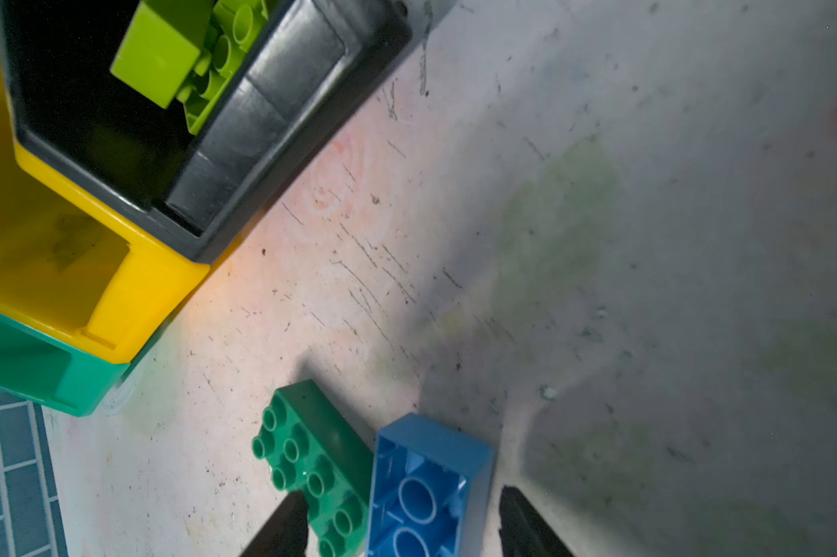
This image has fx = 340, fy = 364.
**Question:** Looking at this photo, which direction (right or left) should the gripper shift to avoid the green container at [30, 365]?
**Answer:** right

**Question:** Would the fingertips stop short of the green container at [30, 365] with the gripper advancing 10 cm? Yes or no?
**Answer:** Yes

